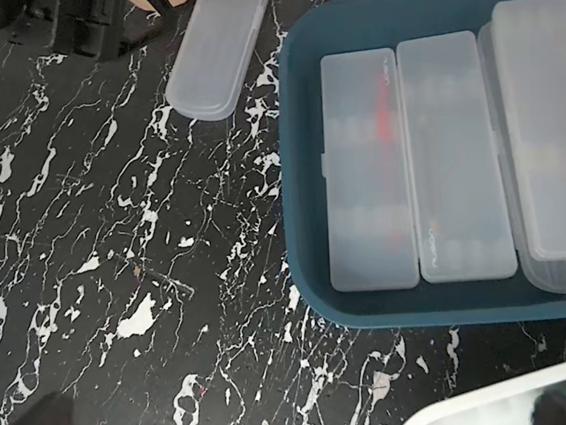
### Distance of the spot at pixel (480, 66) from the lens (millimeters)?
383

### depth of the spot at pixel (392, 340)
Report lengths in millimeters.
384

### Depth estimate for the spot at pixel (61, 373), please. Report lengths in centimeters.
44.9

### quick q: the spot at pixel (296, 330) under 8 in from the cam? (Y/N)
N.

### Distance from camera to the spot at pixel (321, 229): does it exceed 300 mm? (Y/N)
Y.

